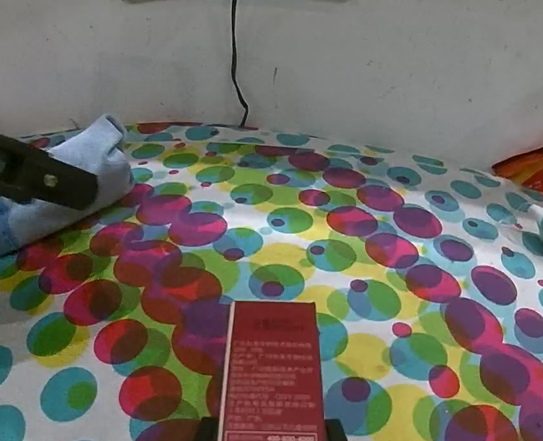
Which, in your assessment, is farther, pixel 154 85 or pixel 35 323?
pixel 154 85

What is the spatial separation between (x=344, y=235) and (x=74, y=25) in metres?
0.289

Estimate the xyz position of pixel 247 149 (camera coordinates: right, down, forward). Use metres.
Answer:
(-0.017, -0.053, 0.289)

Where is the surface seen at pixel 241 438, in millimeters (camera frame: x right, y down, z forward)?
(-8, 55, 89)

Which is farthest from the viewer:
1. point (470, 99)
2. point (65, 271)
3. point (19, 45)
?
point (19, 45)

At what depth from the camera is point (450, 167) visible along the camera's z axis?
0.287m

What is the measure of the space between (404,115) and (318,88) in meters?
0.068

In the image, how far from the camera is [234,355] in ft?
0.360

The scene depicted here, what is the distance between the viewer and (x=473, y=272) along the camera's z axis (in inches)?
7.47

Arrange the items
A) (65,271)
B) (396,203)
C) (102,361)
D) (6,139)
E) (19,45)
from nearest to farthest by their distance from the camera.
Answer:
(6,139) → (102,361) → (65,271) → (396,203) → (19,45)

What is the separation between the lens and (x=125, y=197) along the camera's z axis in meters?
0.238

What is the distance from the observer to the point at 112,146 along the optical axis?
0.654ft

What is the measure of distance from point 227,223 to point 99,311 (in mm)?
84

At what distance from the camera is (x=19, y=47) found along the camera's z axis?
300 mm

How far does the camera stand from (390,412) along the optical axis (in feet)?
0.409

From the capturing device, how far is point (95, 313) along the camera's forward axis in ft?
0.526

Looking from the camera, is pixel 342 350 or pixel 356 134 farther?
pixel 356 134

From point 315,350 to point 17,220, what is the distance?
177 mm

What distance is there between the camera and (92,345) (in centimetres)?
14.6

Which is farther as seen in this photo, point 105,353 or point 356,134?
point 356,134

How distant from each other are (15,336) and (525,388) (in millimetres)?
229

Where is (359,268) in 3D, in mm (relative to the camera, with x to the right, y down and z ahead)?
(43, 22, 188)
